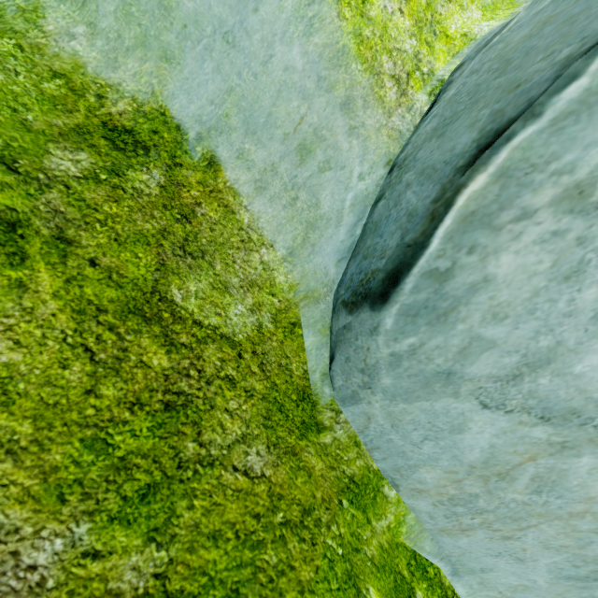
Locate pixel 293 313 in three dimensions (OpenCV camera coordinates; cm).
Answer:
(-2, 5, 113)

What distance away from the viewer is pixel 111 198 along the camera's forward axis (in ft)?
2.80

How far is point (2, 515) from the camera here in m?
0.57

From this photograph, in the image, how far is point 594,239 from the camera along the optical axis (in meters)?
0.65

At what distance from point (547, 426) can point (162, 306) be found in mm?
1069

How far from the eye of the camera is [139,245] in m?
0.86

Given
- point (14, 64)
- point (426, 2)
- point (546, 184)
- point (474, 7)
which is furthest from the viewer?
point (474, 7)

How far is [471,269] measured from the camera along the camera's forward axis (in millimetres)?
734

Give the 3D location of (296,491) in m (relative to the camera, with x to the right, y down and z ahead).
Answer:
(-0.01, 0.56, 0.87)

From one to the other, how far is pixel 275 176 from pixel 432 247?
2.07 feet

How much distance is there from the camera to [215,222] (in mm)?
1031

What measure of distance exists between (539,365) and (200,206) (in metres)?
1.08

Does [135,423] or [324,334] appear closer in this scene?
[135,423]

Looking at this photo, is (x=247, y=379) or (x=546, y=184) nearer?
(x=546, y=184)

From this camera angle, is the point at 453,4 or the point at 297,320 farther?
the point at 453,4

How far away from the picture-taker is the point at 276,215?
113 cm

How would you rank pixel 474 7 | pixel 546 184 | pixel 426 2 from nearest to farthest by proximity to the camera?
pixel 546 184 < pixel 426 2 < pixel 474 7

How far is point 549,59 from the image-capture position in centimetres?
69

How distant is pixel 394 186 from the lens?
3.20 ft

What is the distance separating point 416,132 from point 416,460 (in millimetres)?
1117

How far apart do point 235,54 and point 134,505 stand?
1.27 metres

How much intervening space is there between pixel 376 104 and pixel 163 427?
1.20m

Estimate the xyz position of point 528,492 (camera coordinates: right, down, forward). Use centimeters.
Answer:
(65, 55, 84)
